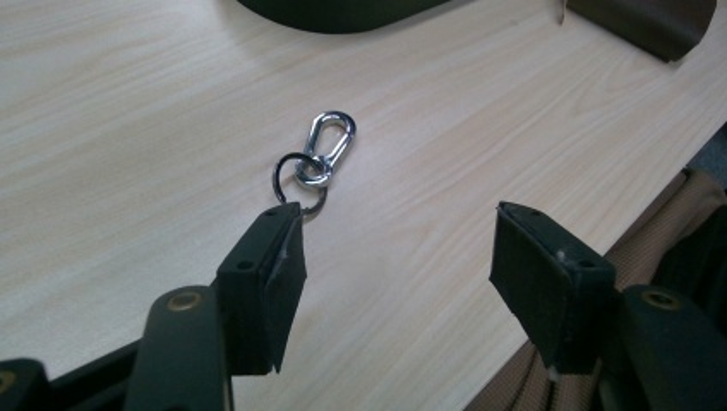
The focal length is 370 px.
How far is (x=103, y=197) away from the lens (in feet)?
0.536

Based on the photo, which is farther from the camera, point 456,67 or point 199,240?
point 456,67

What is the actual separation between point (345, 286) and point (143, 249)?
8.9cm

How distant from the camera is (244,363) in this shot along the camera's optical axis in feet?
0.242

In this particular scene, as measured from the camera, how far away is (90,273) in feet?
0.494

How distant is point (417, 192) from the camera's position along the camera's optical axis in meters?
0.196

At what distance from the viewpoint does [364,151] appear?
200 millimetres

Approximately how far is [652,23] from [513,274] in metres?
0.291

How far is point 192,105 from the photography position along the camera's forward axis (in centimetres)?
19.0

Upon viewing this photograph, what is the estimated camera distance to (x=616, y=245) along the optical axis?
21.7 centimetres

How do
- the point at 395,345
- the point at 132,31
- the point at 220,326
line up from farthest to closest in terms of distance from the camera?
1. the point at 132,31
2. the point at 395,345
3. the point at 220,326

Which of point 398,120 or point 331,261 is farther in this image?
point 398,120

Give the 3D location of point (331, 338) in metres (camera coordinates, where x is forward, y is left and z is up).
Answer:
(0.159, 0.014, -0.057)

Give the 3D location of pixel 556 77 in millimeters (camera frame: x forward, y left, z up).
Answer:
(254, -132, 88)

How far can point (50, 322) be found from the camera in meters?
0.141

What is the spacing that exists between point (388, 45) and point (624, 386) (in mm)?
219

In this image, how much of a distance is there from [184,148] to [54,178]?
0.179 feet
